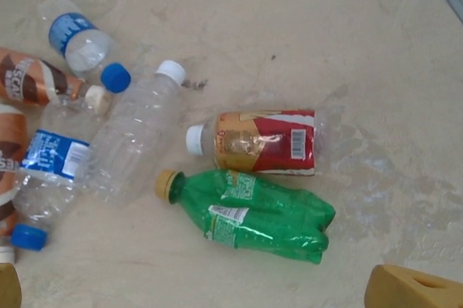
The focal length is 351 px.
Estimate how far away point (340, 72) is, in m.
0.393
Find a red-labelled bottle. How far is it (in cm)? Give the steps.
Pixel: (264, 141)
Edges: (185, 142), (322, 142)
Span in pixels = 322 - 185 = 137 px
Actual span: about 12.7 cm
Distance from the camera = focal length * actual span / span in pixels = 351 * 12.7 / 137 = 32.5 cm
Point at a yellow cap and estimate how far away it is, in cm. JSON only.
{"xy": [164, 184], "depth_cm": 32.8}
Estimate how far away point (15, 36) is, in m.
0.501
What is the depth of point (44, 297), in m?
0.323
